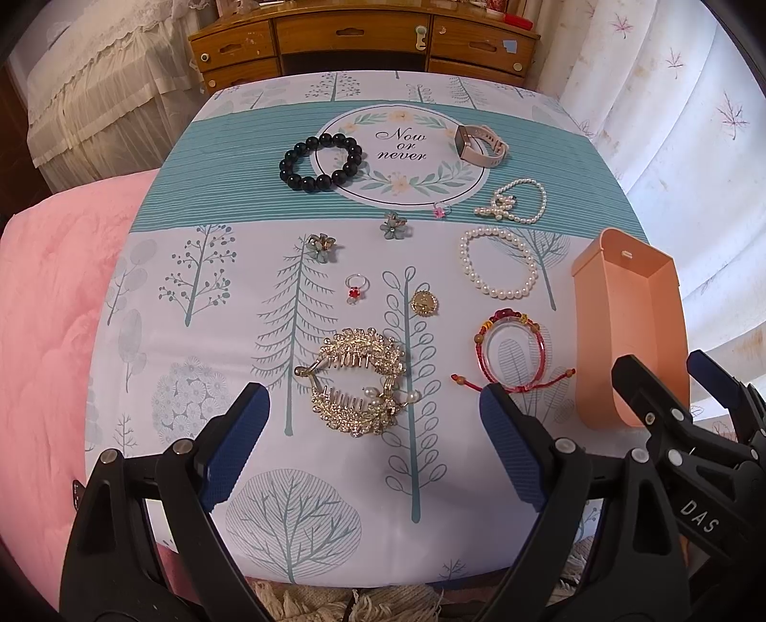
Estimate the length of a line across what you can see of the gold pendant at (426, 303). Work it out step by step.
Actual size ≈ 2.2 cm
Opposite edges: (409, 303), (438, 303)
Size in the image = 438 - 409 = 29 px
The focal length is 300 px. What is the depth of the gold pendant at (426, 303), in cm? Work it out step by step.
Depth = focal length × actual size / size in the image = 300 × 2.2 / 29 = 22.8 cm
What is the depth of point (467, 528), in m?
0.145
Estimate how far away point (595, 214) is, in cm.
26.0
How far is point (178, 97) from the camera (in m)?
0.734
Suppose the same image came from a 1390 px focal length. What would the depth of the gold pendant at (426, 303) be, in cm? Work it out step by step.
Depth = focal length × actual size / size in the image = 1390 × 2.2 / 29 = 105.4 cm
